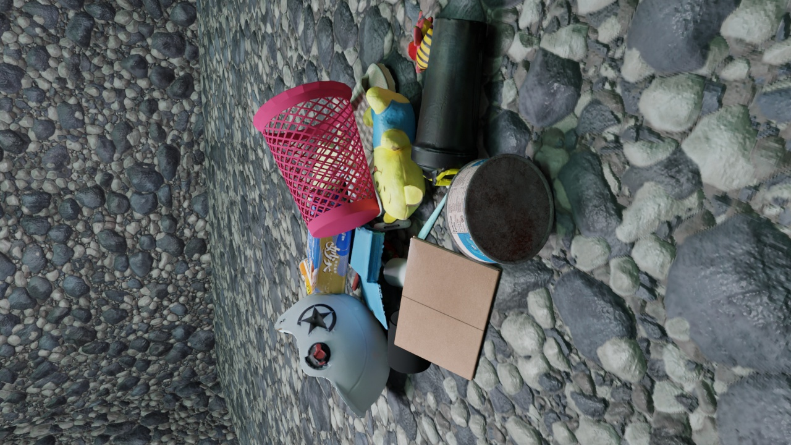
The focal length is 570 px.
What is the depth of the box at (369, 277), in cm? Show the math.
Opposite edges: (381, 232), (384, 329)
Real span ≈ 18.2 cm
Span in the image = √((384 − 381)² + (329 − 232)²) = 97 px
Distance = focal length × real span ÷ span in the image = 570 × 18.2 ÷ 97 = 106.9 cm
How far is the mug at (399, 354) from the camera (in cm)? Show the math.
Opposite edges: (392, 313), (427, 369)
Real span ≈ 11.7 cm
Span in the image = √((427 − 392)² + (369 − 313)²) = 66 px
Distance = focal length × real span ÷ span in the image = 570 × 11.7 ÷ 66 = 101.0 cm
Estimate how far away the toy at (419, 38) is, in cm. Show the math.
Opposite edges: (425, 17), (416, 72)
Real span ≈ 8.1 cm
Span in the image = √((425 − 416)² + (72 − 17)²) = 56 px
Distance = focal length × real span ÷ span in the image = 570 × 8.1 ÷ 56 = 82.4 cm
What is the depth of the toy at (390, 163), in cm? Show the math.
Opposite edges: (384, 88), (406, 219)
Real span ≈ 22.0 cm
Span in the image = √((406 − 384)² + (219 − 88)²) = 133 px
Distance = focal length × real span ÷ span in the image = 570 × 22.0 ÷ 133 = 94.3 cm
